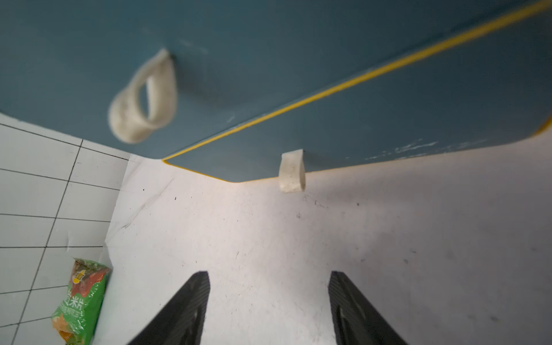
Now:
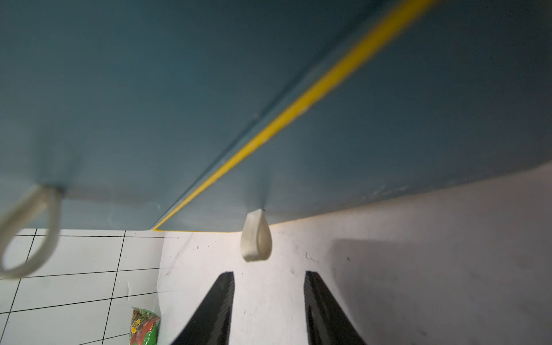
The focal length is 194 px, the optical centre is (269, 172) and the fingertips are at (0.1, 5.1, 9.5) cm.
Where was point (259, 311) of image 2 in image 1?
[256, 250]
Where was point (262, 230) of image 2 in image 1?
[302, 167]
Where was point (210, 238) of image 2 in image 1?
[196, 189]
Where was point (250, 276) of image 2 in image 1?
[247, 222]
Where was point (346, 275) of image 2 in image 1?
[354, 217]
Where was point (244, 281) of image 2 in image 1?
[239, 227]
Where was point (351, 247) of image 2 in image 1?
[362, 195]
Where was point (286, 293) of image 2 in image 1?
[291, 234]
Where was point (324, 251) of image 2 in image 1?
[334, 199]
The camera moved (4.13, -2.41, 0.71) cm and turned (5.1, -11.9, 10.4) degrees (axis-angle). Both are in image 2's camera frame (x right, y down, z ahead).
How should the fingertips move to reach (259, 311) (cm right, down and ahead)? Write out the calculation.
In image 1: (256, 250)
Lens distortion: small
Without the rotation = (256, 250) rotated by (-5.1, 11.9, -10.4) degrees = (313, 270)
Disparity in x = 313 - 259 = 54 px
Pixels from centre = 313 - 269 = 44 px
Depth = (focal length × move right - pixels from centre × move ahead) / disparity = (194 × 4.13 - 44 × 0.71) / 54 = (801.22 - 31.24) / 54 = 769.98 / 54 = 14.3 cm
Right of the camera ≈ -0.7 cm
Down from the camera ≈ 9.6 cm
Offset = (right, down, depth) - fingertips = (-0.7, 9.6, 14.3) - (0.1, 5.1, 9.5) = (-0.8, 4.5, 4.8) cm
Between the fingers? no
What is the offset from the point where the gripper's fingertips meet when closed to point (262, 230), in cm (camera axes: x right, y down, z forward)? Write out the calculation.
In image 1: (302, 167)
Lens distortion: small
Without the rotation = (302, 167) rotated by (-5.1, 11.9, -10.4) degrees = (345, 174)
Disparity in x = 345 - 262 = 83 px
Pixels from centre = 345 - 269 = 76 px
Depth = (focal length × move right - pixels from centre × move ahead) / disparity = (194 × 4.13 - 76 × 0.71) / 83 = (801.22 - 53.96) / 83 = 747.26 / 83 = 9.0 cm
Right of the camera ≈ -0.3 cm
Down from the camera ≈ 2.5 cm
Offset = (right, down, depth) - fingertips = (-0.3, 2.5, 9.0) - (0.1, 5.1, 9.5) = (-0.4, -2.6, -0.5) cm
Between the fingers? no
